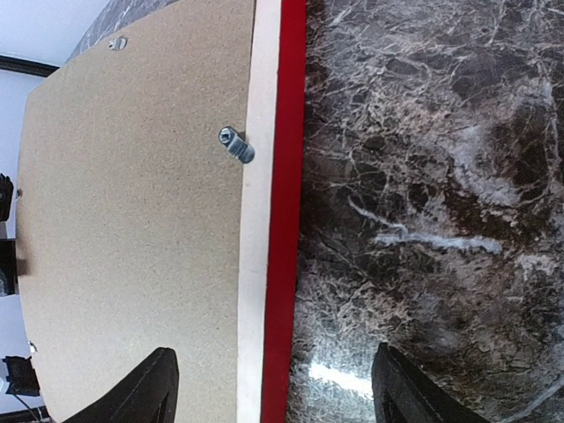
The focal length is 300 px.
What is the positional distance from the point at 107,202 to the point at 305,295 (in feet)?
0.499

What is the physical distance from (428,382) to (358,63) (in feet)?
0.389

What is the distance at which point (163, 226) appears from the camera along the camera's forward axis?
163 millimetres

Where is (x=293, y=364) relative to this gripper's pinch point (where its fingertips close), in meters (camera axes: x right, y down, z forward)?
(0.009, 0.020, 0.037)

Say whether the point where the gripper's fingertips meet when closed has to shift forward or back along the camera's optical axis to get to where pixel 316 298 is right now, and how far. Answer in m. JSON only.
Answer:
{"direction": "forward", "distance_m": 0.031}

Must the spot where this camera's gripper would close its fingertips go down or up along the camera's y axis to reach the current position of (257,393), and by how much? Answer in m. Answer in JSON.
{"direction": "down", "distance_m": 0.033}

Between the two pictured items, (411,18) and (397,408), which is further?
(411,18)

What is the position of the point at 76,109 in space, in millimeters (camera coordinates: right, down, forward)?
(-179, -93, 222)

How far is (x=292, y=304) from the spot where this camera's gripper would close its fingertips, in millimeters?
37

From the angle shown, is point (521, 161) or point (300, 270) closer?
point (521, 161)

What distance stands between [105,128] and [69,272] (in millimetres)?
131

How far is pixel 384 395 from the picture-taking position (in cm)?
8.2

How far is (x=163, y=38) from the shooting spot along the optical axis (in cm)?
17.3

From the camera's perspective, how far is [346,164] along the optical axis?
117 millimetres

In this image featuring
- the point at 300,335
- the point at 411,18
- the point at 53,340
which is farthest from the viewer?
the point at 53,340

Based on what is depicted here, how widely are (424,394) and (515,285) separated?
0.163 ft

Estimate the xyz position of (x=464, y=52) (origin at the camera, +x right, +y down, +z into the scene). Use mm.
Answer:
(71, -59, 86)

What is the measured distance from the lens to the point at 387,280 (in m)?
0.105

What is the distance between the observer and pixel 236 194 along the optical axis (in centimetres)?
13.7

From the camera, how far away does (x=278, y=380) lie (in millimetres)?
127

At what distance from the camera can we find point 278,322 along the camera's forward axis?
127 millimetres

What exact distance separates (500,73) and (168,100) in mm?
167

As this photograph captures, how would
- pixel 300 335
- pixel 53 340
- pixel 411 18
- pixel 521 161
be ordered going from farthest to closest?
pixel 53 340 > pixel 300 335 > pixel 411 18 > pixel 521 161

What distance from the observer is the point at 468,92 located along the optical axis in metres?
0.086

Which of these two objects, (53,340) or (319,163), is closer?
(319,163)

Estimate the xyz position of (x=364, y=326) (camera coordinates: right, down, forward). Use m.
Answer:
(0.036, 0.045, 0.110)

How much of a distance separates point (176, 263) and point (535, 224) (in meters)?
0.163
